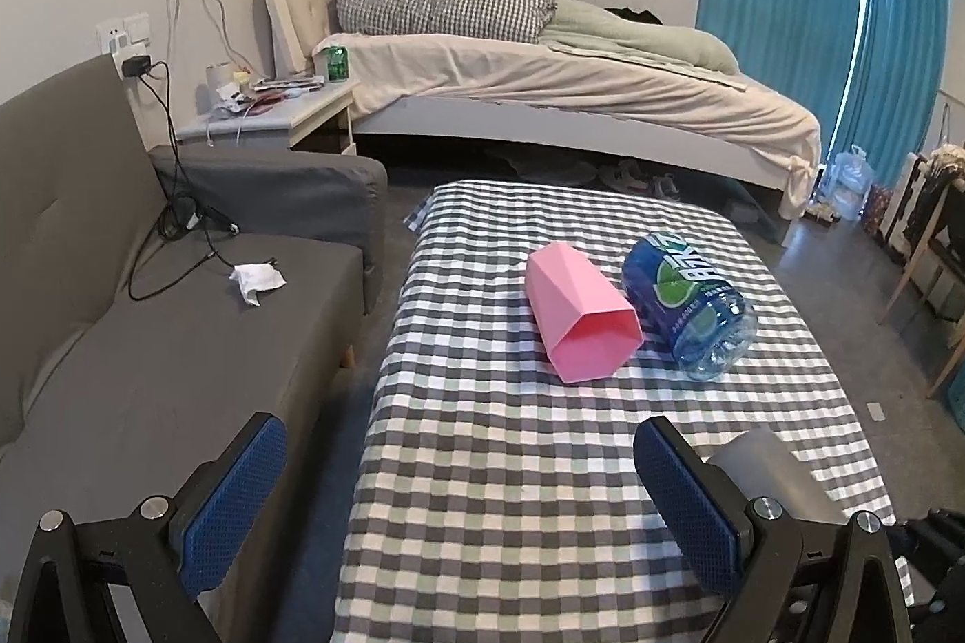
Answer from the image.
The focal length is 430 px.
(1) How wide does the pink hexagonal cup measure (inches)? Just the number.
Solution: 2.4
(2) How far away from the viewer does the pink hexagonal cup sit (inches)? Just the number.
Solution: 9.8
